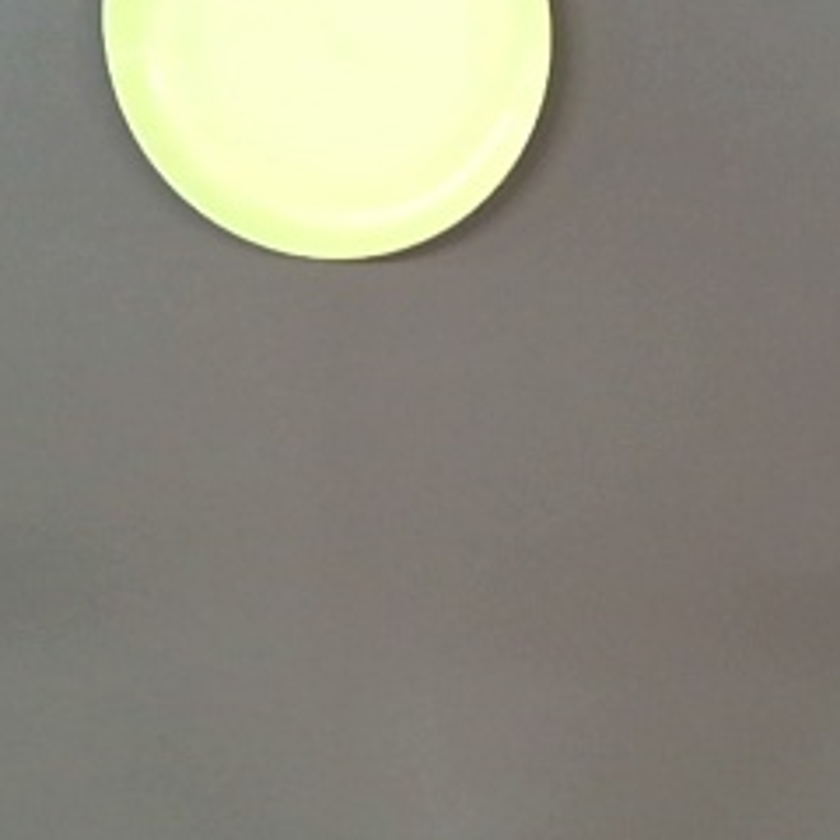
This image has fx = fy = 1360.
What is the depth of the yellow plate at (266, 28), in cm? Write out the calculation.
Real size: about 18.5 cm
Endpoints: (103, 28), (547, 28)
Apparent size = 547 - 103 = 444 px
Distance = focal length * real size / apparent size = 1360 * 18.5 / 444 = 56.7 cm
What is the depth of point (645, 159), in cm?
58.7
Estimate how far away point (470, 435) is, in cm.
62.2
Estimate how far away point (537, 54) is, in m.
0.567
